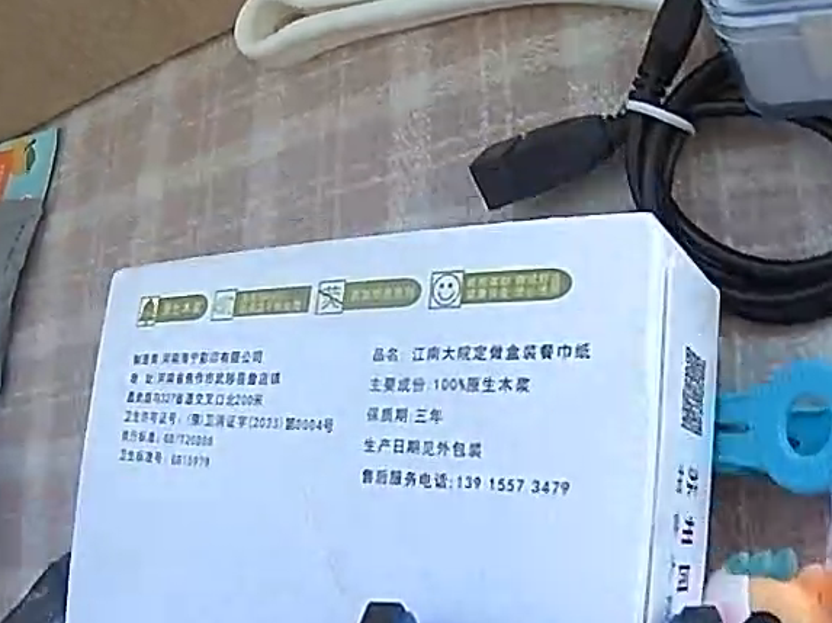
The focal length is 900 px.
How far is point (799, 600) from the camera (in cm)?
13.9
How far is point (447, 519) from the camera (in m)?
0.131
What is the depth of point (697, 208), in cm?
18.0
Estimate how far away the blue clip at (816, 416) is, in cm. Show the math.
Actual size ≈ 2.2 cm
Edge pixels: (816, 359), (816, 493)
Size in the image = 493 - 359 = 134 px
Depth = focal length × actual size / size in the image = 900 × 2.2 / 134 = 14.8 cm
